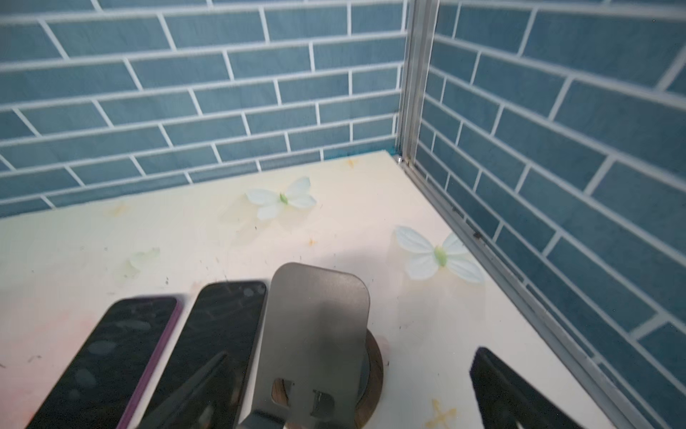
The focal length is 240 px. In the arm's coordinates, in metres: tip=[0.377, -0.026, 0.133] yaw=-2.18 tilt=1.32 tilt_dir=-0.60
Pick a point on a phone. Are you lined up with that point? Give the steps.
Phone: at (94, 397)
Spot straight below the gripper: (351, 418)
Offset right in the image: about -0.206 m
Offset up in the image: about 0.024 m
Image right, in the arm's axes = (cos(yaw), sin(yaw)) = (cos(-2.18), sin(-2.18)) = (-0.572, -0.820)
Image up, in the arm's axes = (-sin(yaw), cos(yaw)) = (0.820, -0.572)
Move = offset right * image right + offset up * image up = -0.206 * (-0.572, -0.820) + 0.024 * (0.820, -0.572) = (0.138, 0.155) m
New position = tip + move = (0.377, -0.026) + (0.138, 0.155) = (0.515, 0.129) m
Distance to move = sqrt(0.138^2 + 0.155^2) = 0.208 m
Lined up (within 0.02 m)? 0.208 >= 0.02, so no
